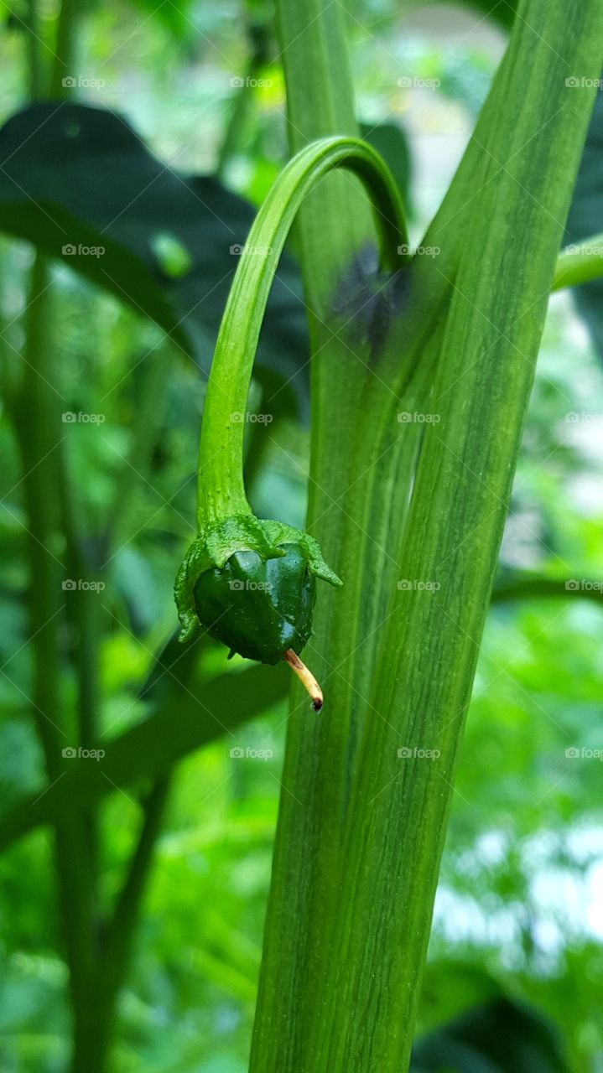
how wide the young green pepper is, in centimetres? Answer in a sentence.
That'd be about 1.2 cm.

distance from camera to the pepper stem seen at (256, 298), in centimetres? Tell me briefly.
11.9 cm or so.

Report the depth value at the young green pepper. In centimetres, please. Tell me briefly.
11.8 cm.

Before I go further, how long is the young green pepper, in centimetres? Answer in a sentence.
It's about 3.8 cm long.

